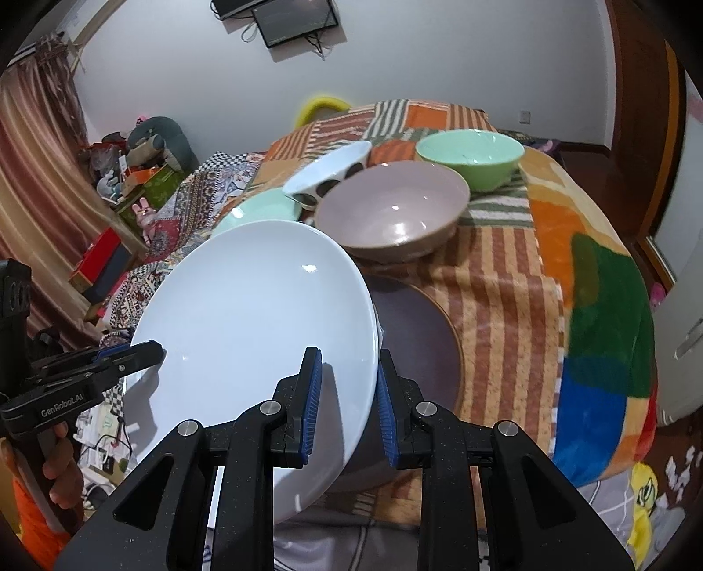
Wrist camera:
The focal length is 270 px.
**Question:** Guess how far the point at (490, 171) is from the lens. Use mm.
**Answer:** 244 mm.

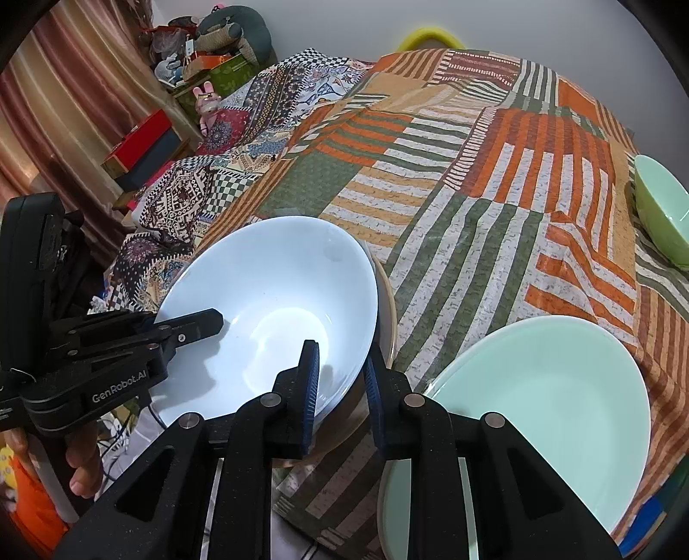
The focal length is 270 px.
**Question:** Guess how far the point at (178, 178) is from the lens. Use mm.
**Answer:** 579 mm.

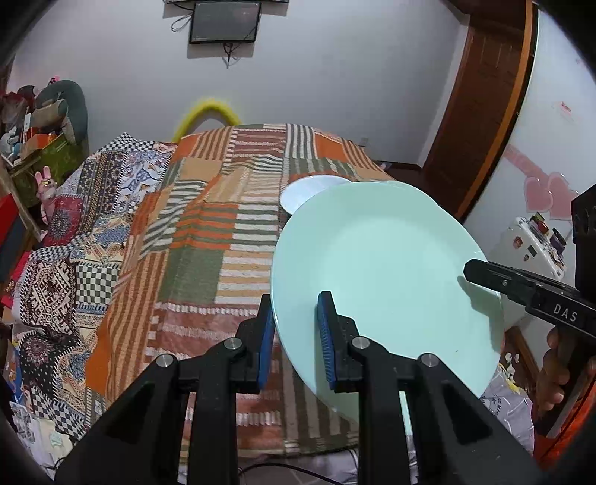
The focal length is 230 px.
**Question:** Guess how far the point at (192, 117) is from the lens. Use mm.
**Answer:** 1214 mm.

